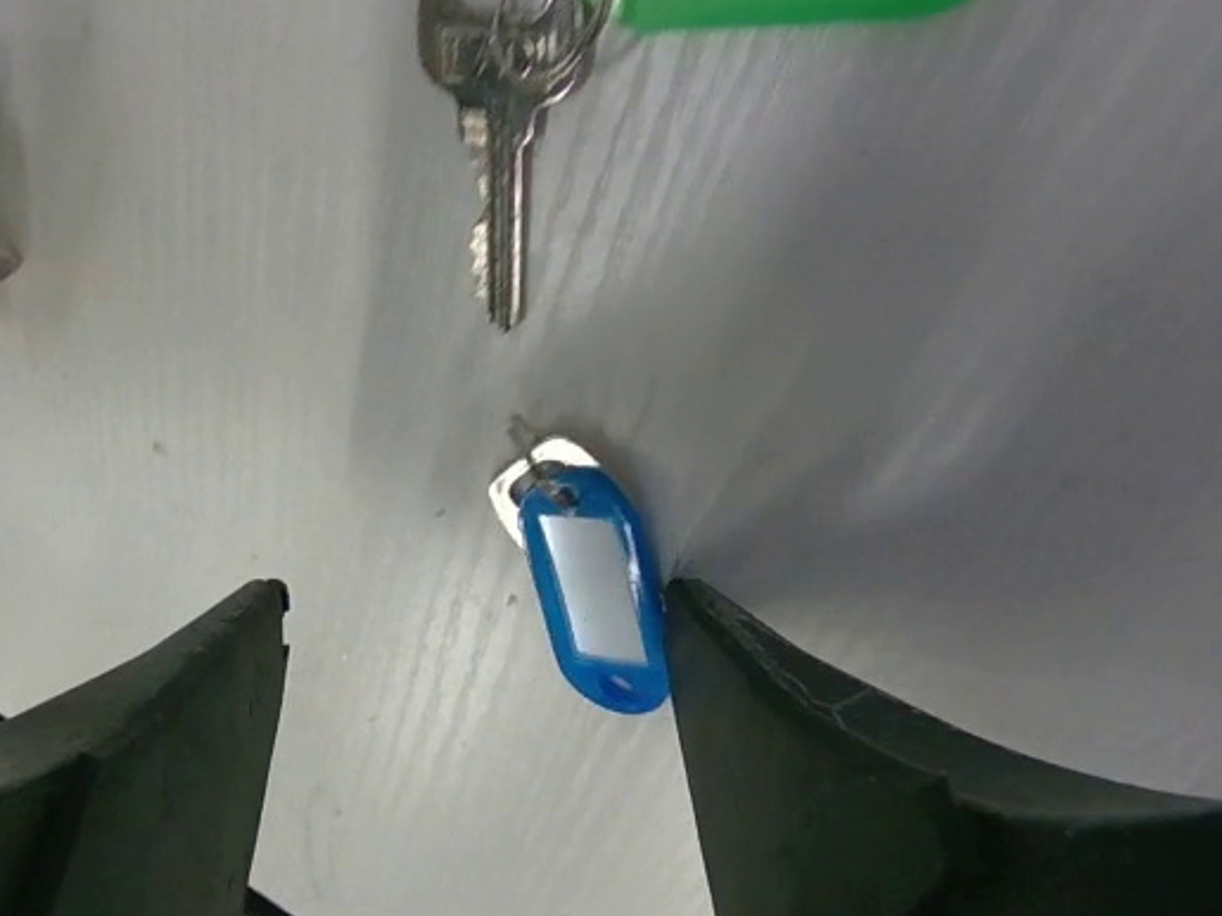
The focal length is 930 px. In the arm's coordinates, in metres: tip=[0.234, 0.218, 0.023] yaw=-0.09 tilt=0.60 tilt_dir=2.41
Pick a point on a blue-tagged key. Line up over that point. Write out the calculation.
Blue-tagged key: pixel (589, 596)
Spot straight below the gripper: (518, 550)
Error right in the image ≈ 0.014 m
Error up in the image ≈ -0.003 m
Image right, in the arm's axes = (cos(yaw), sin(yaw)) = (cos(-0.09), sin(-0.09)) = (0.996, -0.090)
Image up, in the arm's axes = (-sin(yaw), cos(yaw)) = (0.090, 0.996)
Move = error right * image right + error up * image up = 0.014 * (0.996, -0.090) + (-0.003) * (0.090, 0.996) = (0.014, -0.004) m
New position = tip + move = (0.234, 0.218) + (0.014, -0.004) = (0.248, 0.214) m
Distance to move = sqrt(0.014^2 + (-0.004)^2) = 0.015 m
Lined up already (within 0.02 m)? 0.015 < 0.02, so yes
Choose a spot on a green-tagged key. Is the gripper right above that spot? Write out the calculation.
Green-tagged key: pixel (494, 134)
Spot straight below the gripper: (518, 550)
Error right in the image ≈ -0.004 m
Error up in the image ≈ 0.069 m
Image right, in the arm's axes = (cos(yaw), sin(yaw)) = (cos(-0.09), sin(-0.09)) = (0.996, -0.090)
Image up, in the arm's axes = (-sin(yaw), cos(yaw)) = (0.090, 0.996)
Move = error right * image right + error up * image up = -0.004 * (0.996, -0.090) + 0.069 * (0.090, 0.996) = (0.002, 0.069) m
New position = tip + move = (0.234, 0.218) + (0.002, 0.069) = (0.236, 0.287) m
Distance to move = sqrt(0.002^2 + 0.069^2) = 0.069 m
Lined up (within 0.02 m)? 0.069 >= 0.02, so no
